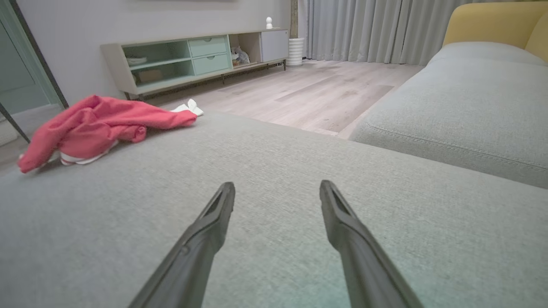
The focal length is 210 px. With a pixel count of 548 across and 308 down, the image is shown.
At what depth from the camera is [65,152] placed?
0.282 m

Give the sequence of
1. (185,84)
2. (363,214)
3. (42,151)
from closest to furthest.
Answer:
(363,214), (42,151), (185,84)

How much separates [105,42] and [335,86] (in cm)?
200.9

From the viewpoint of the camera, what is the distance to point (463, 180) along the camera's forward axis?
0.692 feet

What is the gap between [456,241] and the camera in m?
0.144

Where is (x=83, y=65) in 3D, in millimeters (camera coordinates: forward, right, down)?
(1592, -1499, -835)

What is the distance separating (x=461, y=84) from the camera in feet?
1.815

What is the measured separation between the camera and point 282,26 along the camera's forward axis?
300.7 centimetres

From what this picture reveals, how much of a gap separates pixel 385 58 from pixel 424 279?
11.791 feet

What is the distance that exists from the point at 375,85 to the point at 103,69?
7.823ft

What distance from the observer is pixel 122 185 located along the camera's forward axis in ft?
0.760

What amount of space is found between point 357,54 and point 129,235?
3.752 metres

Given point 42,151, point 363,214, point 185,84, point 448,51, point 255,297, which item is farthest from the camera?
point 185,84

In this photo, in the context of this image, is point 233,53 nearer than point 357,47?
Yes

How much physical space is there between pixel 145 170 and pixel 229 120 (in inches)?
7.70

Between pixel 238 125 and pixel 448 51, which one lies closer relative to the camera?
pixel 238 125

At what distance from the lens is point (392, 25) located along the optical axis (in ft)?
8.961

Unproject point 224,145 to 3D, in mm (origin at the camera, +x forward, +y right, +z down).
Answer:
(297, -70, -37)

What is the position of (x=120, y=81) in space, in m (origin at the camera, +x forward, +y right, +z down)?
(1.711, -1.277, -0.745)

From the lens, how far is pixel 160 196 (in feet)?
0.685

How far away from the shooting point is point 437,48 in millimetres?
2553

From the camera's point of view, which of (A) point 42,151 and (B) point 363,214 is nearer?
(B) point 363,214
